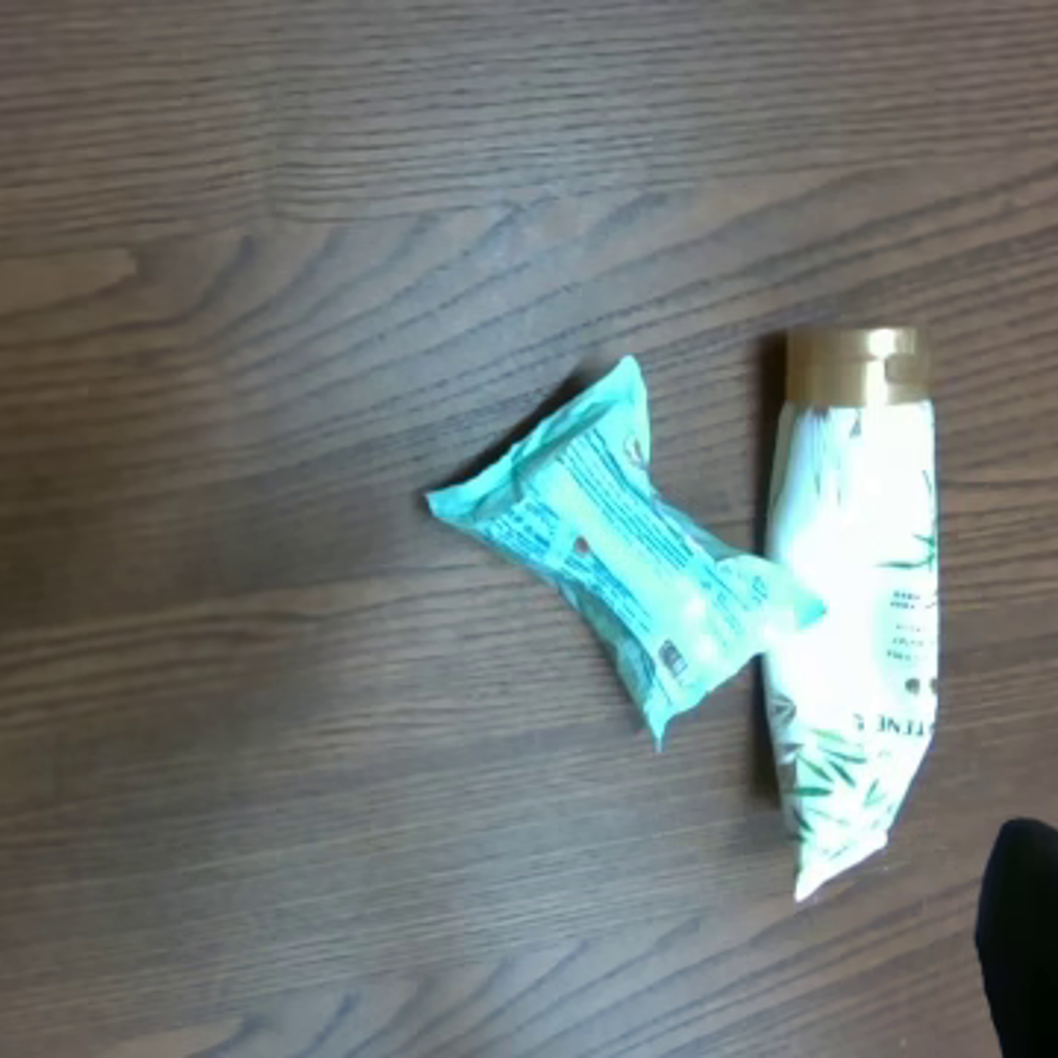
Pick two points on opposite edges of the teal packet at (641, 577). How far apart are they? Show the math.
Real size ~ 11.1 cm
Endpoints: (531, 433), (721, 681)
Apparent size = sqrt((721 - 531)**2 + (681 - 433)**2) = 312 px
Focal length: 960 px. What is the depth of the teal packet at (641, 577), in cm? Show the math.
Depth = focal length * real size / apparent size = 960 * 11.1 / 312 = 34.2 cm
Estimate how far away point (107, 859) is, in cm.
35.0
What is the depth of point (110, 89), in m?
0.311
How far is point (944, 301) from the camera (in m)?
0.365
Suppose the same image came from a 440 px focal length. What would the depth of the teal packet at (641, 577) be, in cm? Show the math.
Depth = focal length * real size / apparent size = 440 * 11.1 / 312 = 15.7 cm
